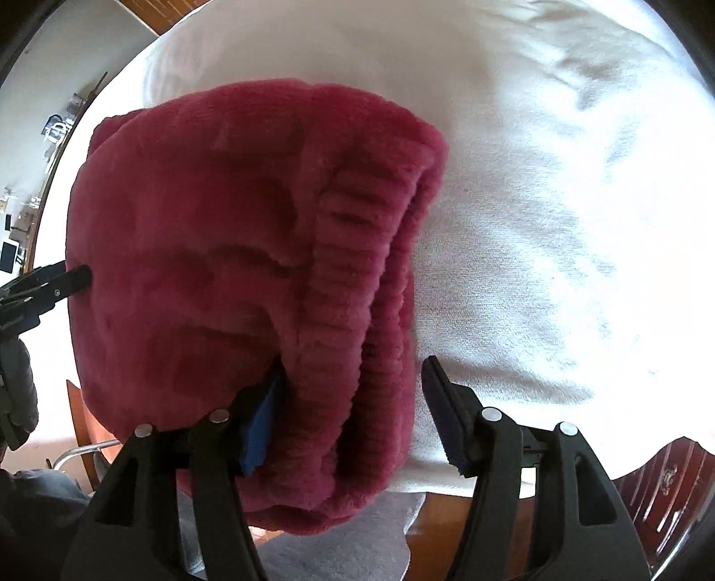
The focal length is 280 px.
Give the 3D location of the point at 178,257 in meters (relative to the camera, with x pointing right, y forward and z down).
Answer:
(-0.084, 0.111, -0.016)

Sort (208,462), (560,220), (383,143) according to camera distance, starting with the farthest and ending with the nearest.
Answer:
1. (560,220)
2. (383,143)
3. (208,462)

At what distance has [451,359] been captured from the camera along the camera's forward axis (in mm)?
131

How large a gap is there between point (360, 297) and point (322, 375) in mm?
30

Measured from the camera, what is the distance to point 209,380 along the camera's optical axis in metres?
0.110

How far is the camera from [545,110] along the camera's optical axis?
0.120 meters

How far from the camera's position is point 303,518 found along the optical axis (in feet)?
0.309

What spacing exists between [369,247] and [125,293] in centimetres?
14.1

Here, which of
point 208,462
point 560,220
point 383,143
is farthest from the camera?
point 560,220

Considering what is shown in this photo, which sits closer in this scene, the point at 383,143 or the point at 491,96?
the point at 383,143

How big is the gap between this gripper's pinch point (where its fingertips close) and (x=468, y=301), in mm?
65

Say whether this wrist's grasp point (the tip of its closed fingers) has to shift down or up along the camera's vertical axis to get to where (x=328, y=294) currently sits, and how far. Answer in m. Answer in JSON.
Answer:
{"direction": "up", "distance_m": 0.035}

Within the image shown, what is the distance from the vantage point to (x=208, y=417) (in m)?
0.070

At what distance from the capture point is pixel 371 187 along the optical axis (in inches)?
3.26

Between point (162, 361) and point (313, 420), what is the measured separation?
91 mm

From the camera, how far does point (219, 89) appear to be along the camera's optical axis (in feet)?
0.291

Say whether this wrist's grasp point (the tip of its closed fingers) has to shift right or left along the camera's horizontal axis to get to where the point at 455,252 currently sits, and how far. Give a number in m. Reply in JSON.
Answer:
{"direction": "right", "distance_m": 0.051}

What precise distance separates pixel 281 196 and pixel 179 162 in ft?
0.202

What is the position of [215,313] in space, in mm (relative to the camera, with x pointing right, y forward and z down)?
(-61, 110, 10)

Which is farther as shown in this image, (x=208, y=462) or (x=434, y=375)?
(x=434, y=375)

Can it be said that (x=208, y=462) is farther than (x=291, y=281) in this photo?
No

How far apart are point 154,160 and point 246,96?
6.2 cm

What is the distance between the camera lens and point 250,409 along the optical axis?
7.5 centimetres

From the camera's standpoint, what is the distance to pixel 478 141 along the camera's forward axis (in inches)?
5.35

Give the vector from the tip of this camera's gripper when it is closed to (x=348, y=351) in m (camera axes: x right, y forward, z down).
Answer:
(-0.003, -0.038, -0.016)

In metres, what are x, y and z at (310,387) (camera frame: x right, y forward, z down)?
(-0.016, 0.092, 0.034)

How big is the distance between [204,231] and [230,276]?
0.024 m
